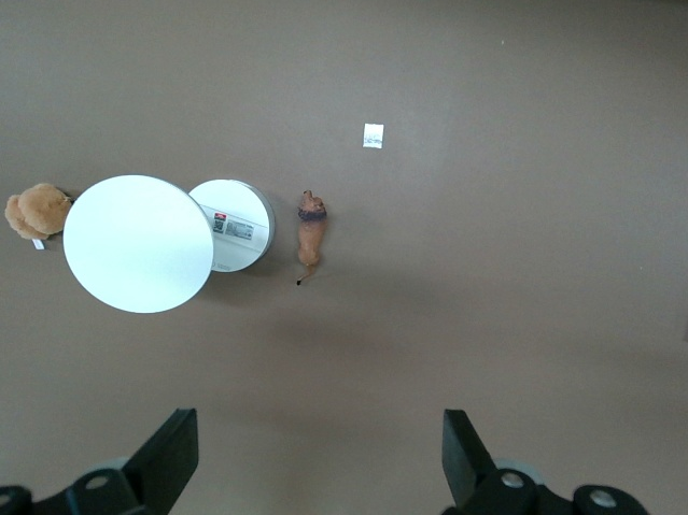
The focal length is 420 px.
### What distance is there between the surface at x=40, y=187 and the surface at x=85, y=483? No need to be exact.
Roughly 54 cm

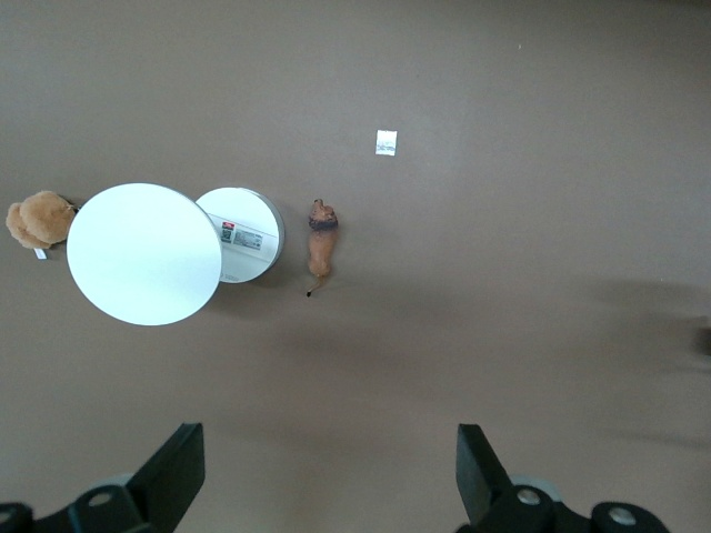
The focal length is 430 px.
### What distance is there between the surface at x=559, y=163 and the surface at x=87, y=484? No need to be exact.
Roughly 79 cm

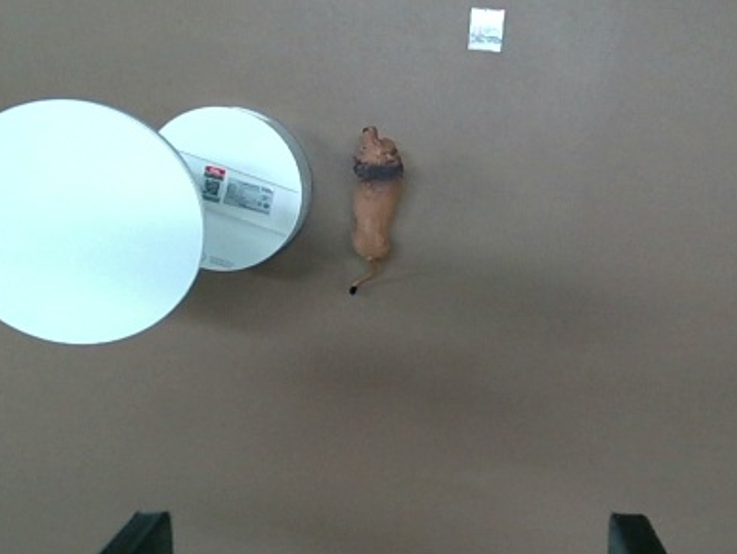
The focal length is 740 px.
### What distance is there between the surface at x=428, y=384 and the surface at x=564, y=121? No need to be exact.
Roughly 23 cm

